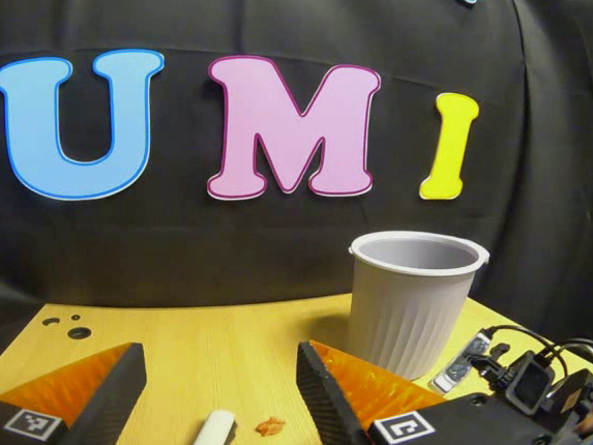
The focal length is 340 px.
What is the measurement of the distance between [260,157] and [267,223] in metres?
0.155

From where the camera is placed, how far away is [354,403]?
0.103m

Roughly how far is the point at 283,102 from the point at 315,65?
0.120 m

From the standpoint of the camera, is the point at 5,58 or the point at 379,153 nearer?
the point at 5,58

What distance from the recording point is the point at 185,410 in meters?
0.409

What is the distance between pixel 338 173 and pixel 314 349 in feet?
1.987

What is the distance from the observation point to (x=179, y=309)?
73.1cm

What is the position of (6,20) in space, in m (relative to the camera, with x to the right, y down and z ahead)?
(-0.547, -0.470, 0.373)

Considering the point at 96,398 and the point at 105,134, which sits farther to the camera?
the point at 105,134

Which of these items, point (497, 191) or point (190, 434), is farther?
point (497, 191)

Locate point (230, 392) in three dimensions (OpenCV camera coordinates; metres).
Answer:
(-0.088, 0.304, 0.466)

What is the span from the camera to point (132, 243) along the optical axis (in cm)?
63.2

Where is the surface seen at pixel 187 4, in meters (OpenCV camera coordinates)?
(-0.185, -0.483, 0.513)

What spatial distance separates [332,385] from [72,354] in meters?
0.609

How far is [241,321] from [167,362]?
0.217m

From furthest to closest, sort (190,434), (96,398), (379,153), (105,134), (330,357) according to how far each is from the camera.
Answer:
(379,153) > (105,134) > (190,434) > (330,357) > (96,398)

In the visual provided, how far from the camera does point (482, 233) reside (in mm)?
971

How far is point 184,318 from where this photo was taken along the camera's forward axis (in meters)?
0.696

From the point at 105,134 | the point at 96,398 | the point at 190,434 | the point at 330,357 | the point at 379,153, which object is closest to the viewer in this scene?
the point at 96,398

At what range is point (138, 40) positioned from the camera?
1.657ft

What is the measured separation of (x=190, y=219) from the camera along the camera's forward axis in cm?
65.6

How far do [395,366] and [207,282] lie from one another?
440mm

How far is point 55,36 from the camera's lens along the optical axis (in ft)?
1.428
